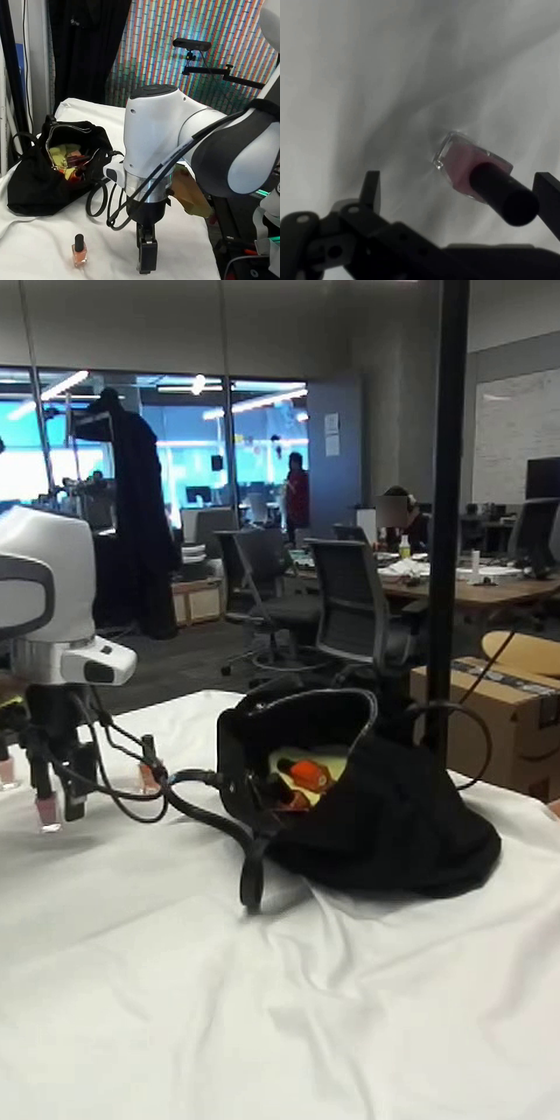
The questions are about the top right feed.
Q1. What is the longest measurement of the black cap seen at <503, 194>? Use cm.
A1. 3.8

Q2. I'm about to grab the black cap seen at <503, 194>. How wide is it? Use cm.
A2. 1.7

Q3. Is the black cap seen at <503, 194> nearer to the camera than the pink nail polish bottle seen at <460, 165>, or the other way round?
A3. black cap

